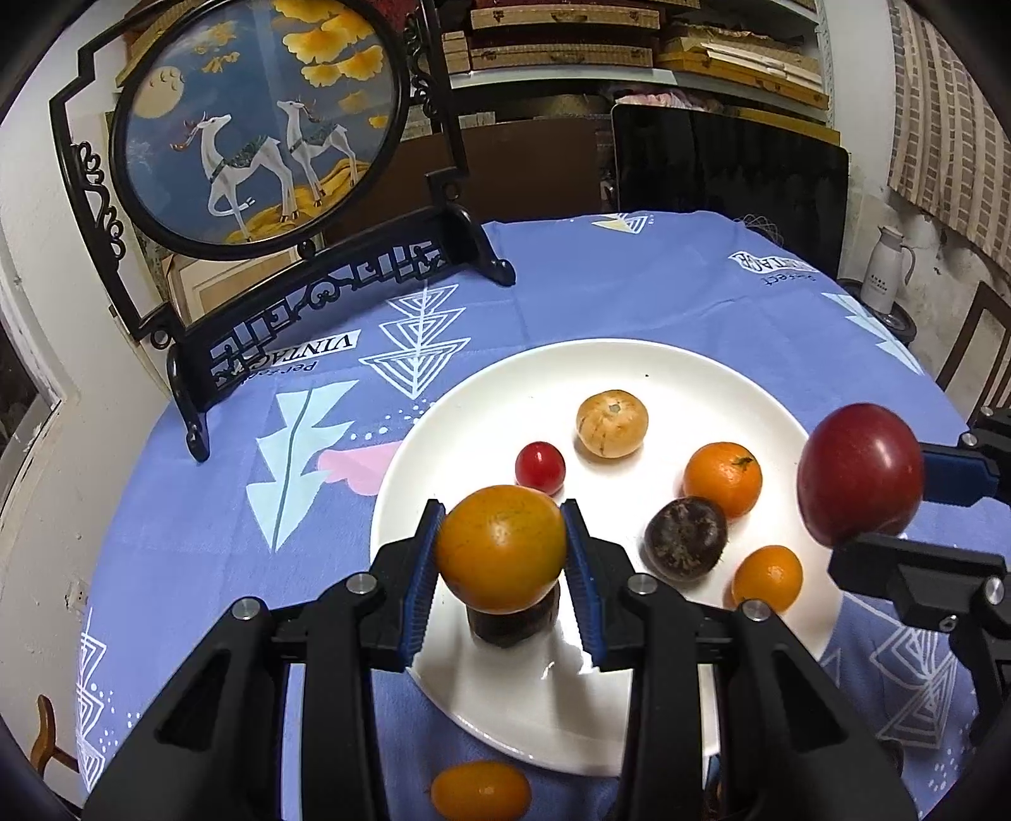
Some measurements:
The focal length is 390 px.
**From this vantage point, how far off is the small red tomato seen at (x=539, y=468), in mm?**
200mm

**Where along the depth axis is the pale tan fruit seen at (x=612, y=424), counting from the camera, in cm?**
20.6cm

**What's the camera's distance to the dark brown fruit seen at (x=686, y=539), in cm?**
15.7cm

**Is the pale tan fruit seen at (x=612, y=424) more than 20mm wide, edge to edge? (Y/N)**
Y

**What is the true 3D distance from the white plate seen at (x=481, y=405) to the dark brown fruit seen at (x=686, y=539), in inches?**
5.8in

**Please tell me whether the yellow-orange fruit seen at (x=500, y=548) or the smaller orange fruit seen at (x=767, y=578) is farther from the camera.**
the smaller orange fruit

